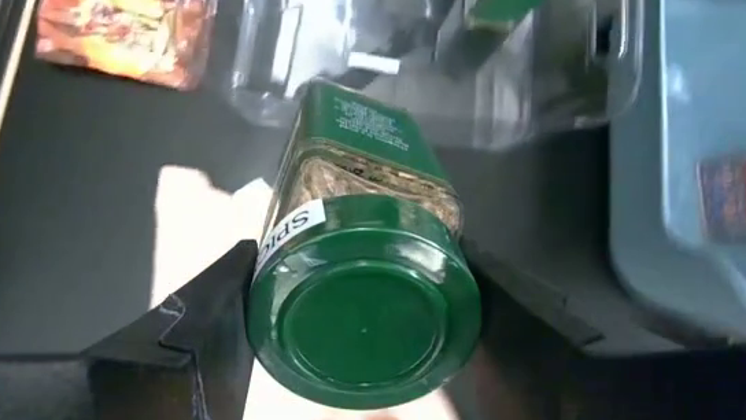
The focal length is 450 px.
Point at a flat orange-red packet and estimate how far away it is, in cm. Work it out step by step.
Location: (125, 29)
Endpoints: (37, 13), (208, 46)
Apparent span = sqrt((208 - 37)^2 + (46 - 13)^2) = 174 px
Physical span ≈ 12.7 cm
Distance = focal length * physical span / apparent span = 450 * 12.7 / 174 = 32.8 cm
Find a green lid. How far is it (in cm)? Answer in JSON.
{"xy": [362, 269], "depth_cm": 7.7}
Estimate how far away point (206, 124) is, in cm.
34.1
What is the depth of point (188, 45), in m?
0.349
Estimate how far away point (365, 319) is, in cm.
8.2
